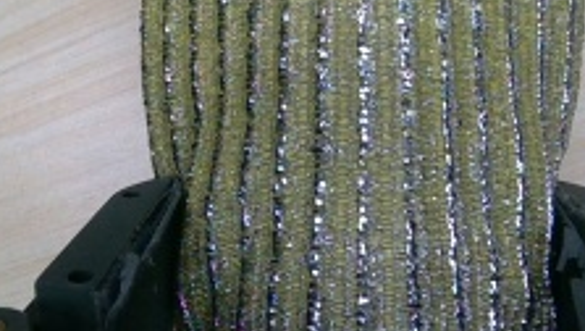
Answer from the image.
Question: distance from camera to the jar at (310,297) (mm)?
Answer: I don't see a jar.

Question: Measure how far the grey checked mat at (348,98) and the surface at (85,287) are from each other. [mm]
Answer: I don't see a grey checked mat.

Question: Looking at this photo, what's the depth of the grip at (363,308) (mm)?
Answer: 80 millimeters

